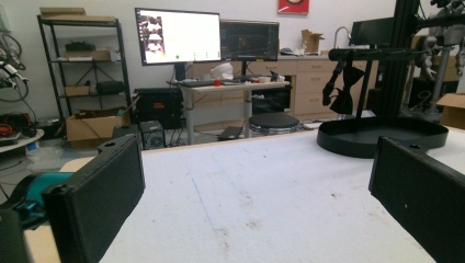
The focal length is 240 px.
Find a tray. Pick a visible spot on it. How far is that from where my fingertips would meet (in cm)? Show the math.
Where the fingertips would meet: at (252, 147), depth ~ 11.4 cm
Tray: at (351, 148), depth ~ 43.7 cm
Ahead = object depth - fingertip depth = 43.7 - 11.4 = 32.3 cm
Right of the fingertips ~ 20.9 cm
Down from the fingertips ~ 2.4 cm
Total distance = sqrt(ahead**2 + right**2 + down**2) = sqrt(32.3**2 + 20.9**2 + 2.4**2) = 38.5 cm
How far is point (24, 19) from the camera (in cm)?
242.8
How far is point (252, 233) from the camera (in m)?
0.252
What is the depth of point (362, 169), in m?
0.395
